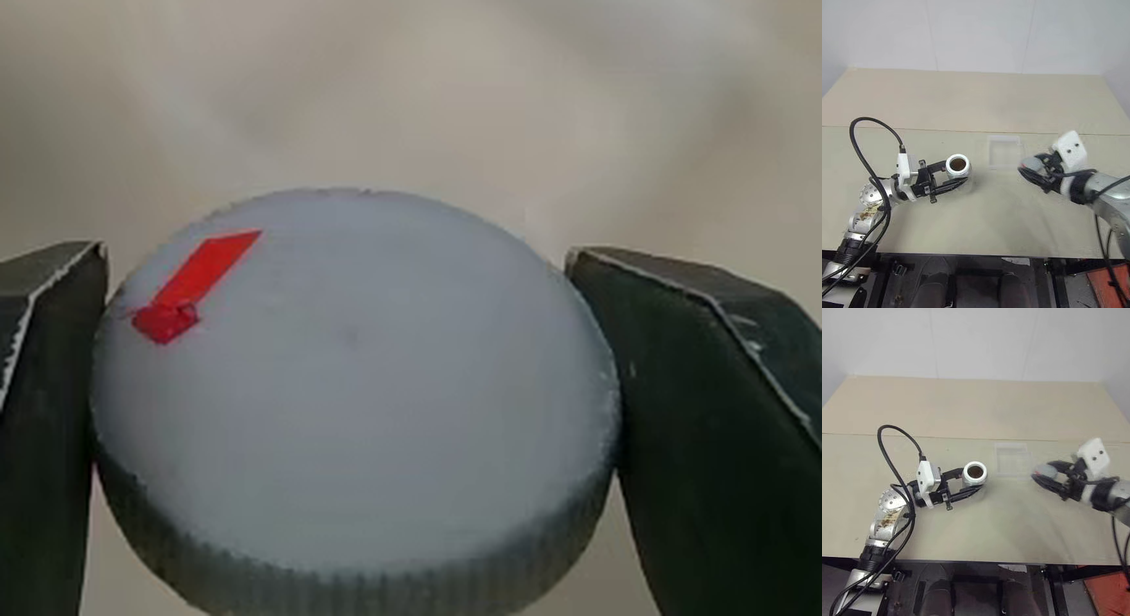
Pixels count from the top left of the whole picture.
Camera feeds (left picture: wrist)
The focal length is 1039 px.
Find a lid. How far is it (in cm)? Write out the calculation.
Position in the image: (353, 402)
Edges: (92, 420), (618, 420)
Span in pixels = 618 - 92 = 526 px
Physical span ≈ 4.3 cm
Distance from the camera = focal length · physical span / span in pixels = 1039 · 4.3 / 526 = 8.5 cm
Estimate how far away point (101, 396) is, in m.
0.088
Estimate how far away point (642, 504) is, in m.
0.085
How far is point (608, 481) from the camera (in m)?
0.082
